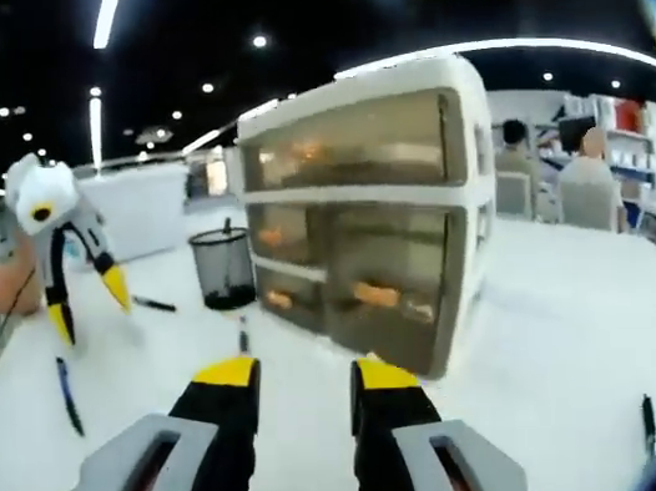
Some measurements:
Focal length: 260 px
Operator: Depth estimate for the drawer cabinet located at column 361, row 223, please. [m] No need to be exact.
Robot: 0.18m
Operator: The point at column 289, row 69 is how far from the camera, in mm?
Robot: 3196mm
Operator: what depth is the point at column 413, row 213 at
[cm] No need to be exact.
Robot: 15cm
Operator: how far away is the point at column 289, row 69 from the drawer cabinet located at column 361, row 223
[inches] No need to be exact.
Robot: 157in
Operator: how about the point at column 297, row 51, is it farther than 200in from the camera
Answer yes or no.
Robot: no
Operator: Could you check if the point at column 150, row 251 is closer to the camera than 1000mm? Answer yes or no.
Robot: yes
